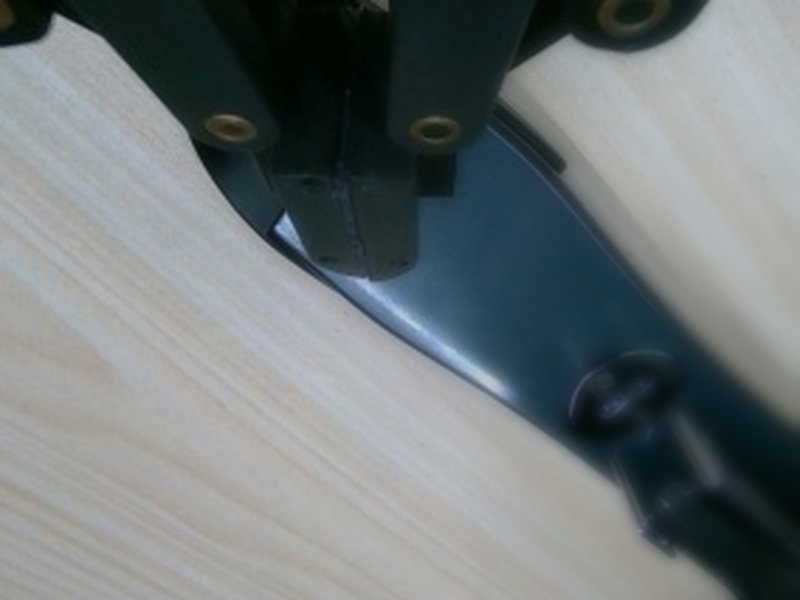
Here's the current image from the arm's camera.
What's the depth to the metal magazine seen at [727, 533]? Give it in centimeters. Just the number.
12.2
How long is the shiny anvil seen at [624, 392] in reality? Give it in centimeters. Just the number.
2.7
